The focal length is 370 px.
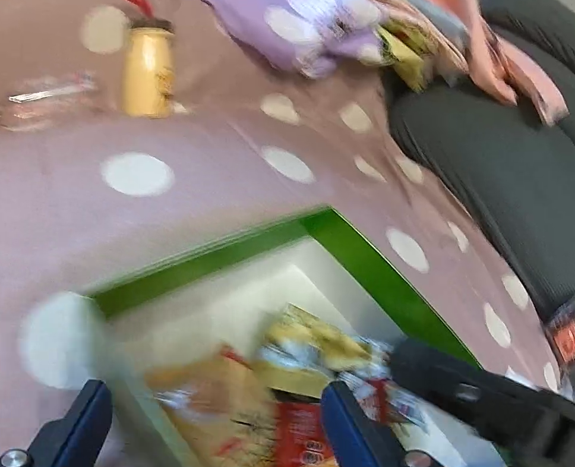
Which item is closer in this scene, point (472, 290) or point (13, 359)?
point (13, 359)

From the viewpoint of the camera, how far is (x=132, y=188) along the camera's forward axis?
0.318 metres

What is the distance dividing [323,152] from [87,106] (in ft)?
1.133

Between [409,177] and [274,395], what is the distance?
1.900 ft

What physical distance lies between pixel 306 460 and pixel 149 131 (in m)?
0.381

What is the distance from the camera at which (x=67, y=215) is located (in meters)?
0.264

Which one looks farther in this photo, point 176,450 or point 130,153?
point 130,153

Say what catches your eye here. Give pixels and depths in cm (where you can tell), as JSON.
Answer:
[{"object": "yellow bottle", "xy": [149, 72], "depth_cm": 41.5}, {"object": "purple dotted bag", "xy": [297, 18], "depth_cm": 48.2}, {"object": "grey sofa", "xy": [547, 167]}, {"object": "clear glass", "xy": [42, 101]}, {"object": "green box", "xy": [375, 256], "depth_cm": 27.1}]

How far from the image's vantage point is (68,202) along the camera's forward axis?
27.5cm

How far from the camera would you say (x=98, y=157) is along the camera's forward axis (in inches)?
13.14

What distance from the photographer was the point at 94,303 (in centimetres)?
14.9

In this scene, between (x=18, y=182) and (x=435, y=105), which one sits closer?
(x=18, y=182)

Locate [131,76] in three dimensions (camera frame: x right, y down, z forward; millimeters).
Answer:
(-190, -212, 414)

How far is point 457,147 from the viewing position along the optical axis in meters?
0.697

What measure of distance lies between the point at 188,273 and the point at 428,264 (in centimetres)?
35.6

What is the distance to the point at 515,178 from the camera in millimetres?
634

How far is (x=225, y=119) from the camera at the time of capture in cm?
49.6

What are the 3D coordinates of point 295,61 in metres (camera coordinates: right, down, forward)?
(0.021, -0.251, 0.493)
